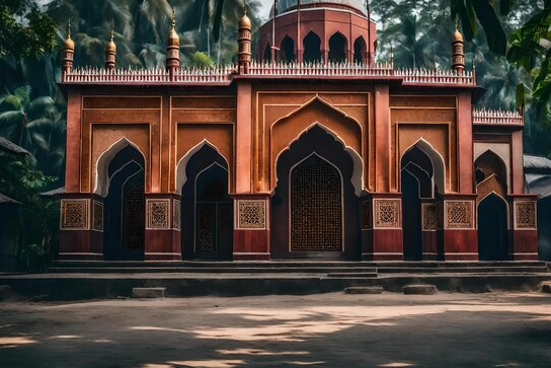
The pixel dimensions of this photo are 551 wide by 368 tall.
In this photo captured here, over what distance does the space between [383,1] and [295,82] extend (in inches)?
1096

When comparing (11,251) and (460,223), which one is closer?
(460,223)

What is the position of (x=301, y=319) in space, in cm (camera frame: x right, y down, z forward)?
(31, 165, 881)

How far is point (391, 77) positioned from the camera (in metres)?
16.8

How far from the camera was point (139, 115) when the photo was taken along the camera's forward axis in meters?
17.2

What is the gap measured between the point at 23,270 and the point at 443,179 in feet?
40.7

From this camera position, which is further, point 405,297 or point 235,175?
point 235,175

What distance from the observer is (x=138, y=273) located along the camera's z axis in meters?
15.8

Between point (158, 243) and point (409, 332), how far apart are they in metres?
10.1

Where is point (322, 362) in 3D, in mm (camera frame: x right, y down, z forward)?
(355, 1342, 5474)

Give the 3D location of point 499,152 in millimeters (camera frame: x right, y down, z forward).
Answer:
(5870, -821, 18880)

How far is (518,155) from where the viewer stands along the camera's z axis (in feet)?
61.8

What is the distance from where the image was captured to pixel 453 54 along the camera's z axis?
1767 cm

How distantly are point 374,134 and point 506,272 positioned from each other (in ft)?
14.2

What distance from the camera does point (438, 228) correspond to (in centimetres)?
1735

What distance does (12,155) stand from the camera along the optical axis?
22089 mm

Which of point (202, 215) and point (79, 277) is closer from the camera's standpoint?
point (79, 277)

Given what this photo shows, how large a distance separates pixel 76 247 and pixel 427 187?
8689mm

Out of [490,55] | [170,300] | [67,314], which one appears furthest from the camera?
[490,55]

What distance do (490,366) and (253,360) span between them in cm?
177

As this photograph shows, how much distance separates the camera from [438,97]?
17329mm

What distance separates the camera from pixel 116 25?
1301 inches

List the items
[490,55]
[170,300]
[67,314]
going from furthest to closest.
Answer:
[490,55], [170,300], [67,314]
